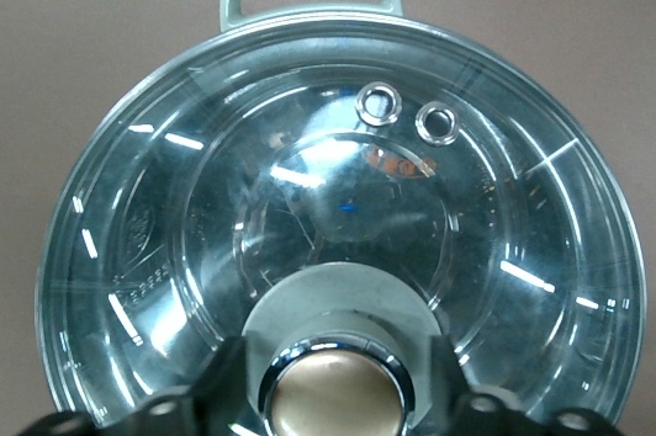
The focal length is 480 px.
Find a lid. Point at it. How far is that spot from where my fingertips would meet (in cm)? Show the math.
Where the fingertips would meet: at (337, 358), depth ≈ 16.4 cm
Lid: at (348, 181), depth ≈ 20.0 cm
Forward = object depth - fingertip depth = 20.0 - 16.4 = 3.6 cm
Right of the fingertips ≈ 0.2 cm
Down from the fingertips ≈ -6.1 cm
Straight-line distance = sqrt(forward^2 + right^2 + down^2) = sqrt(3.6^2 + 0.2^2 + (-6.1)^2) = 7.1 cm
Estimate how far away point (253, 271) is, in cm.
20.9
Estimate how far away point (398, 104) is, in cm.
19.2
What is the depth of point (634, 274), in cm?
18.3
